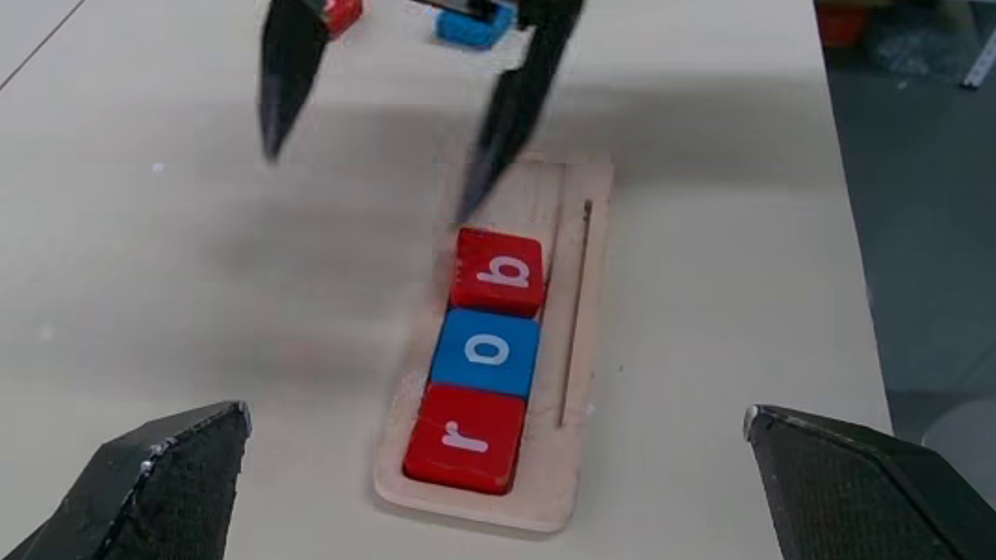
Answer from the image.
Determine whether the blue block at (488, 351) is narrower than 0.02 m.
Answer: nope
